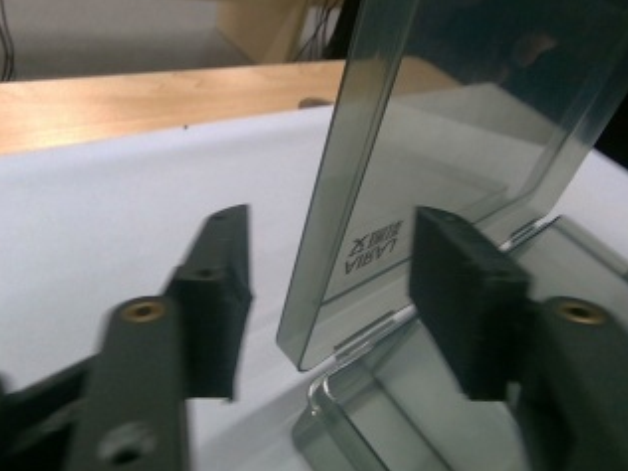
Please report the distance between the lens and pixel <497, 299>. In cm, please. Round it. approximately 8 cm
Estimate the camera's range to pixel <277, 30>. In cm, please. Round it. approximately 177 cm
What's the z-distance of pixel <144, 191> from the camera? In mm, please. approximately 216 mm
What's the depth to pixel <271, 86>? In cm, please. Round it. approximately 39 cm
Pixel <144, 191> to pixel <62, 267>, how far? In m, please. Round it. approximately 0.06 m
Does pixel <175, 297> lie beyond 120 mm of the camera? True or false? false
